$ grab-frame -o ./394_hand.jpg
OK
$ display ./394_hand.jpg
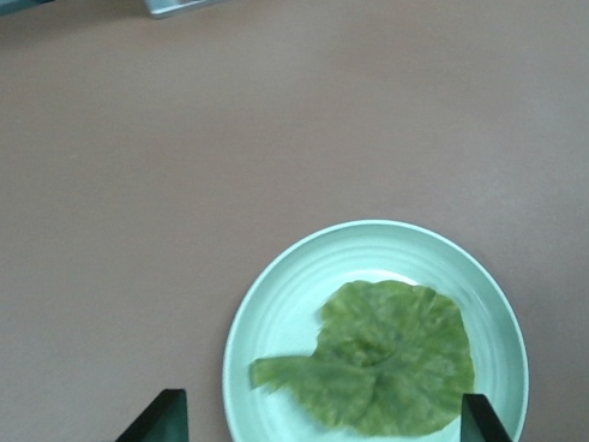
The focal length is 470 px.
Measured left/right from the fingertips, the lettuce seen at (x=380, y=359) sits 2.8 centimeters right.
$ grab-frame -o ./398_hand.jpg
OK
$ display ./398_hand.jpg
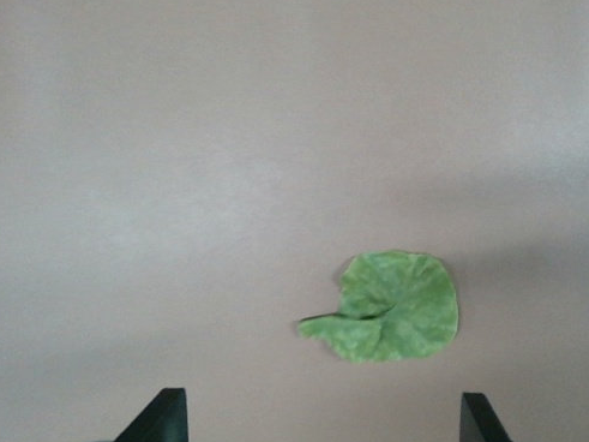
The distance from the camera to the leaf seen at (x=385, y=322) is 43.0 centimeters.
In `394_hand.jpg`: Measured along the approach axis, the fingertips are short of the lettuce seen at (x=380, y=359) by 14.7 centimeters.
